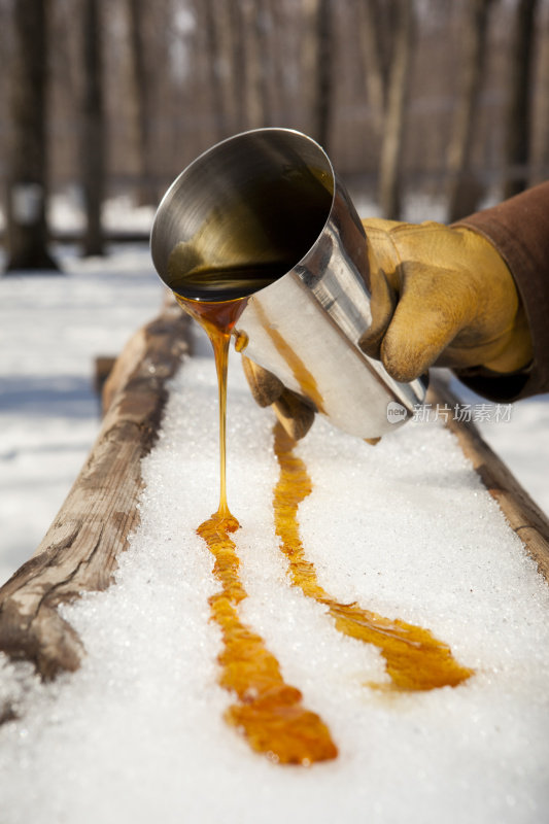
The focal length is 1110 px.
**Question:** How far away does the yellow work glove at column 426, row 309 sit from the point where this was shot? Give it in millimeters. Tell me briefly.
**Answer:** About 524 millimetres from the camera.

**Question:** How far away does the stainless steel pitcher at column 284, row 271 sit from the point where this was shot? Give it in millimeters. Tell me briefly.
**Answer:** About 537 millimetres from the camera.

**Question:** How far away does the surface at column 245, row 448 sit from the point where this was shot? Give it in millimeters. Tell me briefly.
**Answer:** About 661 millimetres from the camera.

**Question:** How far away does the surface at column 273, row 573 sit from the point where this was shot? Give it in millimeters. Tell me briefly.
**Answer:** About 508 millimetres from the camera.

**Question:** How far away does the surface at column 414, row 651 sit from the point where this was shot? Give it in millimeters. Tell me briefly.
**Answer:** About 461 millimetres from the camera.

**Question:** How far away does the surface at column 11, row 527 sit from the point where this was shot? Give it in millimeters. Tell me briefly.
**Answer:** About 767 millimetres from the camera.

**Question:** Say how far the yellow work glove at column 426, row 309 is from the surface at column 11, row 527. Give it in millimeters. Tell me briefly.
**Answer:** Around 374 millimetres, point to point.

